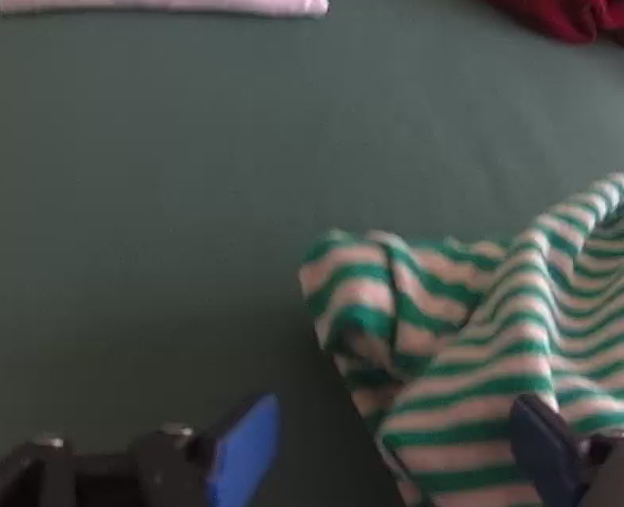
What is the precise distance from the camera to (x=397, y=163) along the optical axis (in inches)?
12.82

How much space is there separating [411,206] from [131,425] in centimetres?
17.9

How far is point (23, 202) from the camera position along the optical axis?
261 millimetres

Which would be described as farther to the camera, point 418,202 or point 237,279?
point 418,202

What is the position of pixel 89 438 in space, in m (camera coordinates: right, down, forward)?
(-0.085, 0.067, 0.203)

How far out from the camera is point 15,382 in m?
0.209

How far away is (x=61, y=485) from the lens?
8.1 centimetres

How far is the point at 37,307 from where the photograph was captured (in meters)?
0.231

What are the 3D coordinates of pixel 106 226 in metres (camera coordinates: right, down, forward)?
(-0.095, -0.012, 0.262)

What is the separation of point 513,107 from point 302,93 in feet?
0.494

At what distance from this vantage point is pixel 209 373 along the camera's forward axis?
0.229 metres

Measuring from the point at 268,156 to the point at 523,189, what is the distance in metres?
0.151

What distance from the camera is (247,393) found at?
227mm

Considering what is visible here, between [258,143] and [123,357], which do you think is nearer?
[123,357]

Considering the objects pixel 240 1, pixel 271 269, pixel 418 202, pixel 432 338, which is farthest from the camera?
pixel 240 1

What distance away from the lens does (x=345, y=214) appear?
295 mm

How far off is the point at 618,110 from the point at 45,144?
1.360 ft

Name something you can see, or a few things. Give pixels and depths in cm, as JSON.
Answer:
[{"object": "green cloth", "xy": [160, 177], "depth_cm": 28.7}, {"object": "striped garment", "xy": [606, 336], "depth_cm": 19.3}]
